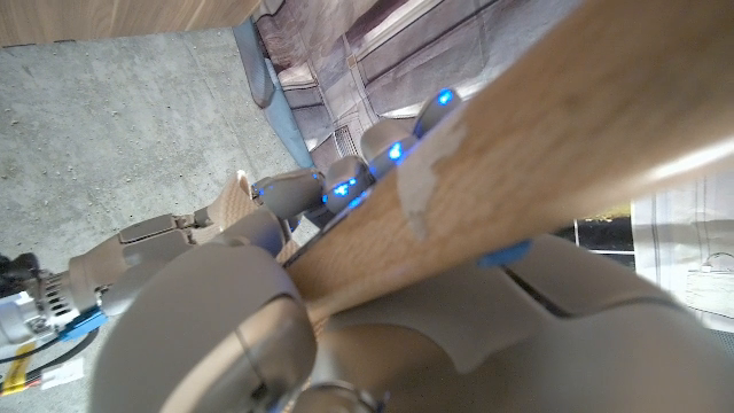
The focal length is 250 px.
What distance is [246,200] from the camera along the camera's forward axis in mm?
283

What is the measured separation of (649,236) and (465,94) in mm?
383

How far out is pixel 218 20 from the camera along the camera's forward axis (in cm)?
70.5

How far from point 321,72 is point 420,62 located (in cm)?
32.3

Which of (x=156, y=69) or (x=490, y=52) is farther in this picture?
(x=156, y=69)

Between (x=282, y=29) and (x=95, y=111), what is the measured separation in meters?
0.50

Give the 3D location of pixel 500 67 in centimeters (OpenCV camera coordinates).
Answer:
(23.9, -23.0, 43.8)

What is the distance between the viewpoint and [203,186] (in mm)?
716

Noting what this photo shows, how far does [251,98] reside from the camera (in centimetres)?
83.2

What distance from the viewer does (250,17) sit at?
0.77 m

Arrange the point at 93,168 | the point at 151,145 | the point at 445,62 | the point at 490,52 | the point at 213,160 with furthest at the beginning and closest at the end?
1. the point at 213,160
2. the point at 151,145
3. the point at 93,168
4. the point at 445,62
5. the point at 490,52

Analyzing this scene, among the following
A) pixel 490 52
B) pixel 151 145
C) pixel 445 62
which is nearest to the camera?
pixel 490 52

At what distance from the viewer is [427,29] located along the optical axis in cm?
50.5

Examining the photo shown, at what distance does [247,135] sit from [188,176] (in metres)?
0.21

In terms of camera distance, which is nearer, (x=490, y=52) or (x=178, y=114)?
(x=490, y=52)

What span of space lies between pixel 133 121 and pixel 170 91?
116 mm

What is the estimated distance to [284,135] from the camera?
869 millimetres

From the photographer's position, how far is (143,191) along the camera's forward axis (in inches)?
24.35

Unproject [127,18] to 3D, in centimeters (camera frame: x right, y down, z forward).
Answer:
(-49.3, -37.7, 54.0)

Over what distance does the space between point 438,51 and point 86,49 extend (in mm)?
752

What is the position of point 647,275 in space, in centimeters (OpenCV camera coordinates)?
(49.9, 10.1, 44.5)

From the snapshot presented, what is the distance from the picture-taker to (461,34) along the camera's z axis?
46.7 centimetres
